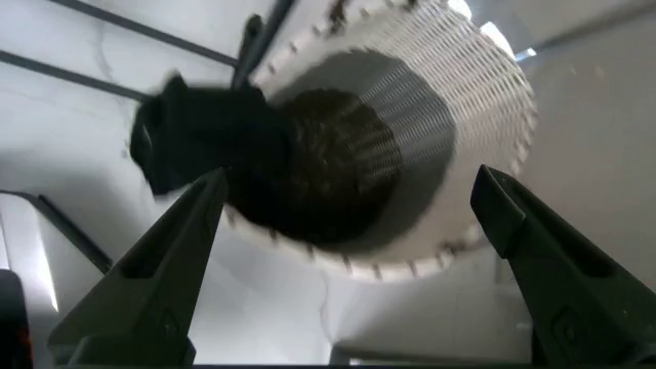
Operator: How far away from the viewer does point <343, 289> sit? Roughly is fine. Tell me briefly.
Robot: About 836 mm.
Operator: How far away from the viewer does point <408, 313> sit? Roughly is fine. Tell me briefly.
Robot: About 913 mm.
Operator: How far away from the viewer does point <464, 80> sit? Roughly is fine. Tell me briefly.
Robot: About 588 mm.
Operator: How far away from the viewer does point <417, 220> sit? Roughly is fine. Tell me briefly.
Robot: About 555 mm.
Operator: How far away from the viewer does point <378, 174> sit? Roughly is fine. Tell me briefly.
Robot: About 792 mm.
